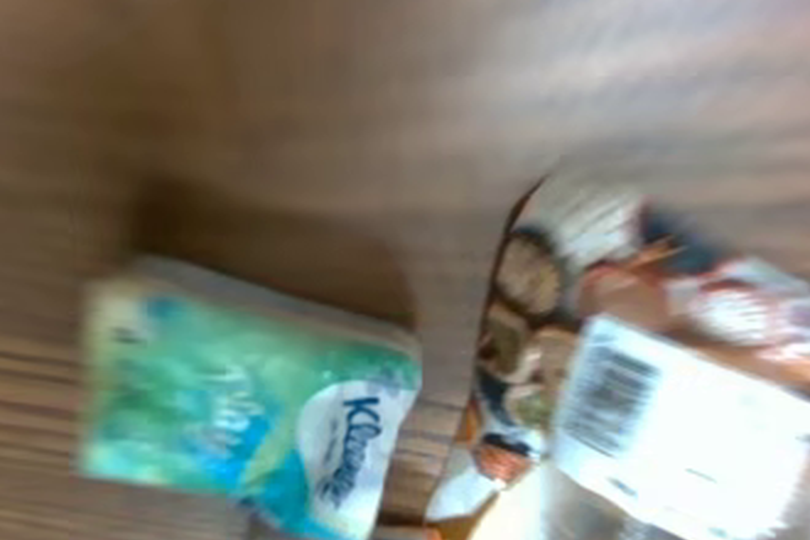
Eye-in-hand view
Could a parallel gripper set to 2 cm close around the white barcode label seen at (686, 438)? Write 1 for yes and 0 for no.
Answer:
0
